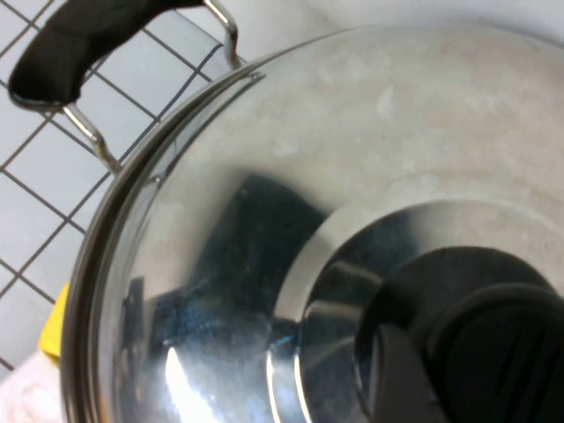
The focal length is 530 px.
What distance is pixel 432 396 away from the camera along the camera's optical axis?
0.086m

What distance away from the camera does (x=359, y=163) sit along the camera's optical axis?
14.8 centimetres

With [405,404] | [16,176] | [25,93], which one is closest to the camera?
[405,404]

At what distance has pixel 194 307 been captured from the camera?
0.451ft

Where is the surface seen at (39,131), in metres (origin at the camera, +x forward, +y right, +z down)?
(0.322, -0.144, -0.055)

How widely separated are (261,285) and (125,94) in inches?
9.41

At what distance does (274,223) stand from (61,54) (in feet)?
0.219

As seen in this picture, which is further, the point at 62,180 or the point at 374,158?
the point at 62,180

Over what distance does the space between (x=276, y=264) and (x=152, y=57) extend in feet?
0.816

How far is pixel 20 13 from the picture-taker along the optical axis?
33.6 centimetres

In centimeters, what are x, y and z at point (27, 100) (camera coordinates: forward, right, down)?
(12.7, -6.0, -2.9)

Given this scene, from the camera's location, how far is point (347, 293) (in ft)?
0.455

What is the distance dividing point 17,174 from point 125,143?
2.50 inches

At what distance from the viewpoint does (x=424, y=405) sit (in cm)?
8.3

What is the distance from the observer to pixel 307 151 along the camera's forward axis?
14.8cm

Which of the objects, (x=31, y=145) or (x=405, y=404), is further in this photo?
(x=31, y=145)

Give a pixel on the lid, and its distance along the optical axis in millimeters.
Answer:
(352, 133), 150 millimeters

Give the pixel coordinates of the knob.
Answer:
(503,334)

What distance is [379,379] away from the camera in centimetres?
9.3
